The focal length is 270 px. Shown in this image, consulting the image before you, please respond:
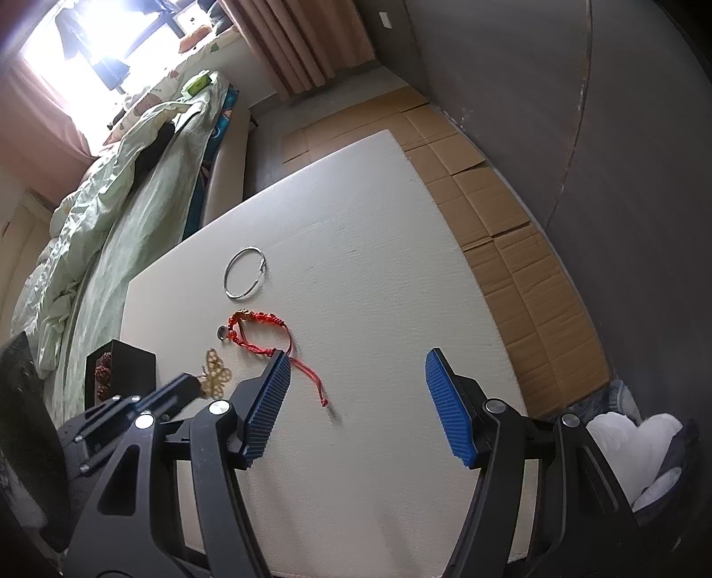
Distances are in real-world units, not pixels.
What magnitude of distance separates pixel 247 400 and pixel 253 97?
71.44 inches

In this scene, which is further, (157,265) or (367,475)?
(157,265)

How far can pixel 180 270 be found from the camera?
11.16 inches

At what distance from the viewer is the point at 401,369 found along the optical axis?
0.156 m

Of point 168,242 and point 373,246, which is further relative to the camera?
point 168,242

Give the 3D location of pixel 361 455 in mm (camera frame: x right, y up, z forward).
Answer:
(2, -102, 142)

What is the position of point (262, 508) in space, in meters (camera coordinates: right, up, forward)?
(-0.068, -0.162, 0.140)

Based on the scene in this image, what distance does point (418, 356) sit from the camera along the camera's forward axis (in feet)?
0.509

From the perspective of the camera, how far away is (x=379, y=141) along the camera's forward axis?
243mm

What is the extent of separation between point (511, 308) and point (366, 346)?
1.707ft

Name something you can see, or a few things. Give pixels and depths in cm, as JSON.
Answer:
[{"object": "brooch", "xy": [215, 374], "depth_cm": 17.1}]

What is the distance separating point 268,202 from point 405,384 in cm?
22.2

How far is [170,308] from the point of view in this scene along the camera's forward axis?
0.263 metres

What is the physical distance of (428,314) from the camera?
0.163m

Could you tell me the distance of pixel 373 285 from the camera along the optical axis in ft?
0.610

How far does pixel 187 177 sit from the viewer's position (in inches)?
23.29

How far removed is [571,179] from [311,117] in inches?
47.93

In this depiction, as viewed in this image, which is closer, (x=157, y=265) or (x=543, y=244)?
(x=157, y=265)
